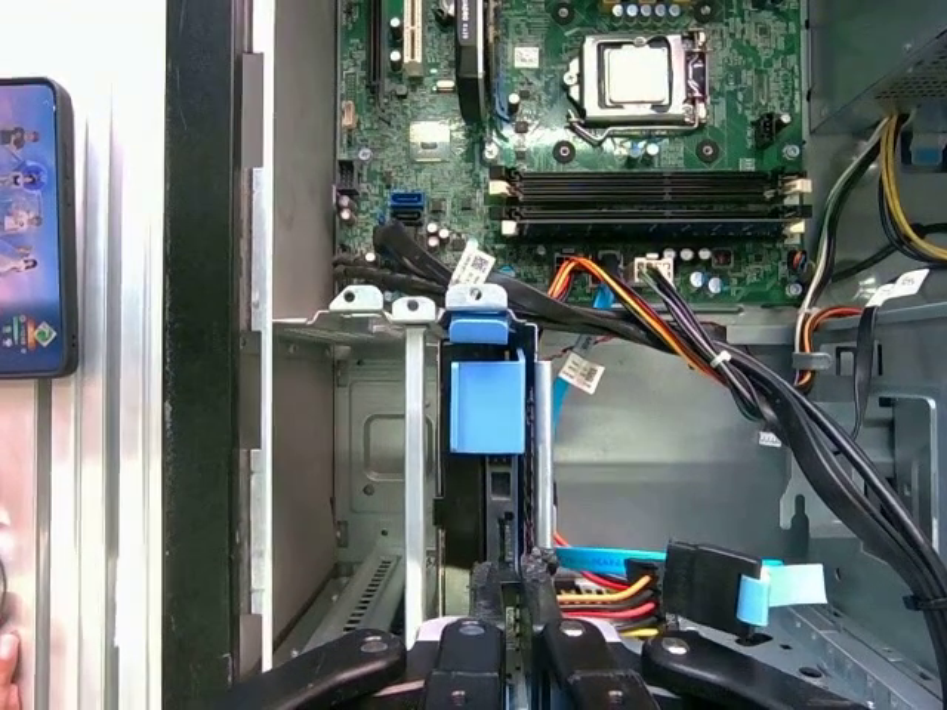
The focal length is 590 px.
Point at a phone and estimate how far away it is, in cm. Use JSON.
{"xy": [34, 230], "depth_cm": 32.2}
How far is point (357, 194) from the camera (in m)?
0.31
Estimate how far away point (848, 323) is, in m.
0.26
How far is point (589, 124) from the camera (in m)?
0.31
